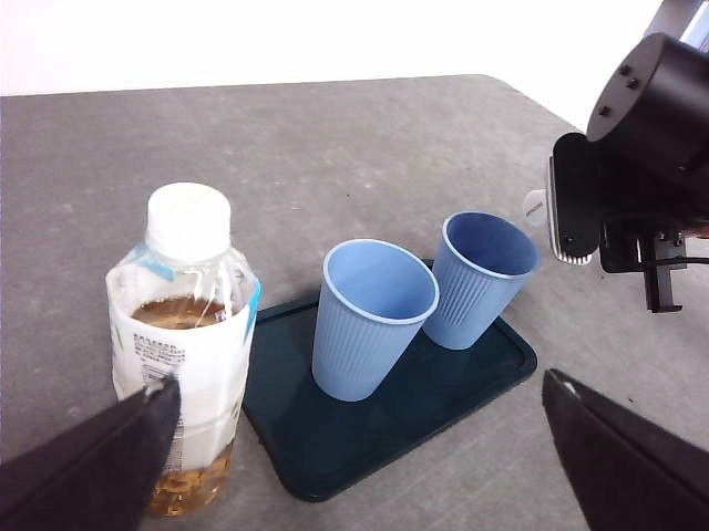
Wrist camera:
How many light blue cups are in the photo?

Two

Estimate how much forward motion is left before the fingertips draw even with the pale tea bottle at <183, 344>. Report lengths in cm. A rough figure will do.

7 cm.

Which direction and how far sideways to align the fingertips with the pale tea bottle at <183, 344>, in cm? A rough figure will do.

Left: 7 cm.

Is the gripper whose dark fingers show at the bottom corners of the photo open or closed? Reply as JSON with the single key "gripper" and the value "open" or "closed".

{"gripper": "open"}

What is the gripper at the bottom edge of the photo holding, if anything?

Nothing

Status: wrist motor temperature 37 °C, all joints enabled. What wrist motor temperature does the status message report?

37 °C

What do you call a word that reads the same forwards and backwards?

A palindrome

